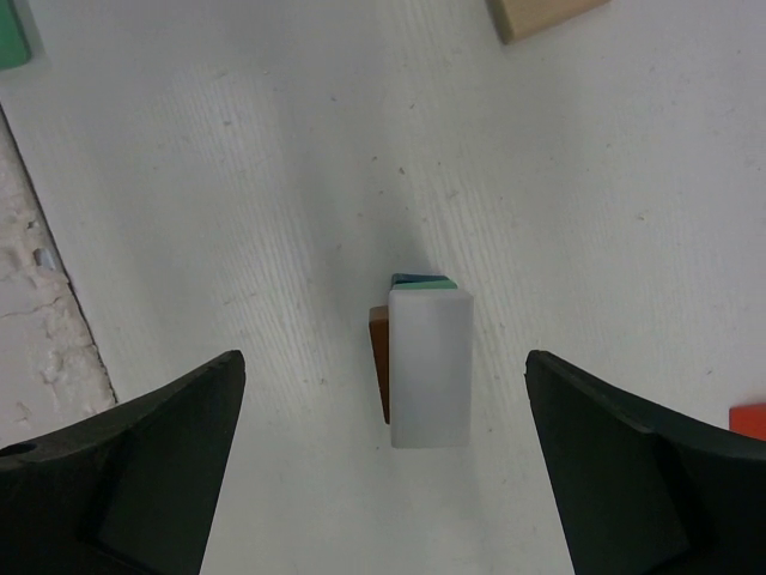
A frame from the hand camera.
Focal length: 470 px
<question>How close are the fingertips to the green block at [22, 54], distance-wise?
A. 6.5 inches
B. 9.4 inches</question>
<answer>B</answer>
